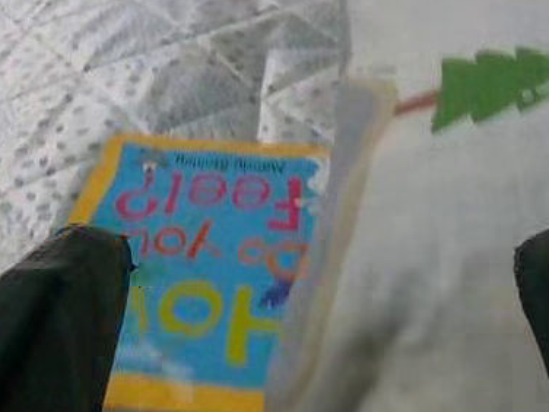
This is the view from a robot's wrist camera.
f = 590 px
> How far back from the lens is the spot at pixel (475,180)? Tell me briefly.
17.3 cm, roughly.
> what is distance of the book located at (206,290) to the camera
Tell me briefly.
Depth: 30.3 cm.
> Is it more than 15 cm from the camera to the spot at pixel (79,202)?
yes
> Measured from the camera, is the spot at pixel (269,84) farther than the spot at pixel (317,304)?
yes
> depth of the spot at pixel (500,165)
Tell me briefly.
Around 17.2 cm.
